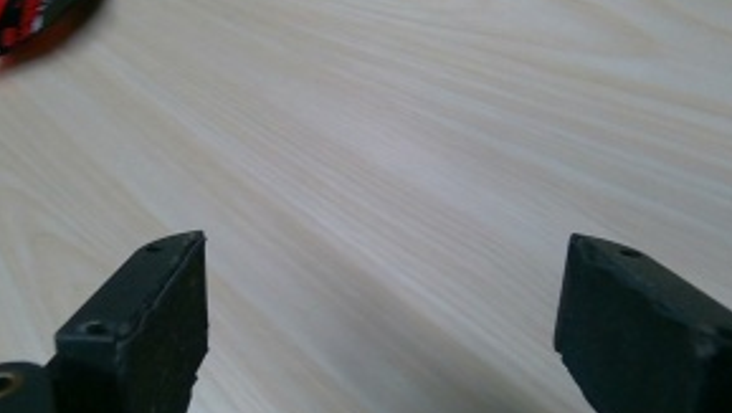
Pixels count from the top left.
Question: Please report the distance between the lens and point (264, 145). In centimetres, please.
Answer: Depth: 19.5cm.

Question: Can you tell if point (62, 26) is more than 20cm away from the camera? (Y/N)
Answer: Y

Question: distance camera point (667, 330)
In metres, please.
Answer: 0.072m from the camera.

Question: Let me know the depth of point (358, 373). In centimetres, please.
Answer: It's 14.5cm away.

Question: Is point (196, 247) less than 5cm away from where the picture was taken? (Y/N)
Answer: N

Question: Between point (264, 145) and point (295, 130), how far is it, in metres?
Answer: They're about 0.012m apart.

